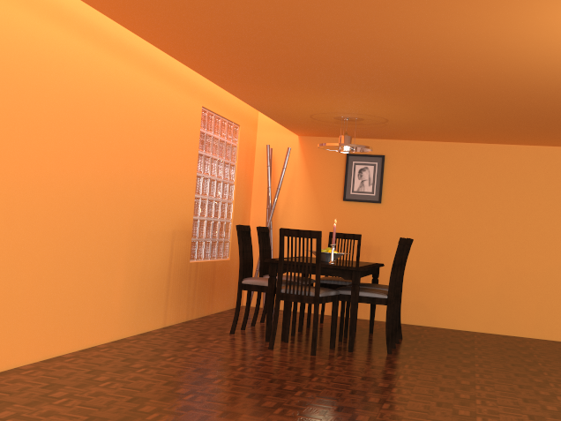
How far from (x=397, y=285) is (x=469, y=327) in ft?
5.26

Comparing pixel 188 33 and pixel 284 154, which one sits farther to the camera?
pixel 284 154

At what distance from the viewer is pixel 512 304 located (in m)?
7.20

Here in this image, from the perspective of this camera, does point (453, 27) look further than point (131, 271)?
No

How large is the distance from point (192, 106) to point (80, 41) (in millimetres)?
1822

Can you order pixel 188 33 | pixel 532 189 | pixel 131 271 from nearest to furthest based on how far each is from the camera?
1. pixel 188 33
2. pixel 131 271
3. pixel 532 189

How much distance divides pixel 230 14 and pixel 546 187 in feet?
15.1

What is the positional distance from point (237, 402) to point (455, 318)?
4.20 metres

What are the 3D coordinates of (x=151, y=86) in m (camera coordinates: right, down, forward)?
(-0.86, -0.83, 5.19)

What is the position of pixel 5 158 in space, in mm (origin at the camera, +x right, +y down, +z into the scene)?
(-1289, -245, 3587)

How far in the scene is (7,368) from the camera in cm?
372

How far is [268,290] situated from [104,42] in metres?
2.05

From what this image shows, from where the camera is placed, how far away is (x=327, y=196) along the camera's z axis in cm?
763

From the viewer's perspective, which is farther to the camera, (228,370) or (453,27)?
(228,370)

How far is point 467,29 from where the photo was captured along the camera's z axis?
3.46m

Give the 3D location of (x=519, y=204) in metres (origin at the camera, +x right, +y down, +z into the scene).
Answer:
(2.13, -0.05, 7.23)

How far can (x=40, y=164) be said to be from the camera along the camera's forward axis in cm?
389

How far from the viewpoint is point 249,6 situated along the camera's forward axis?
330 centimetres

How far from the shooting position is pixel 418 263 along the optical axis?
7.41m

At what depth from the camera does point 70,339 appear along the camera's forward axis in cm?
432

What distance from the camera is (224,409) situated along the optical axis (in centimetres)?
336

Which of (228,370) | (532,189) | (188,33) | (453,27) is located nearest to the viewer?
(453,27)

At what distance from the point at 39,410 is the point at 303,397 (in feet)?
4.24
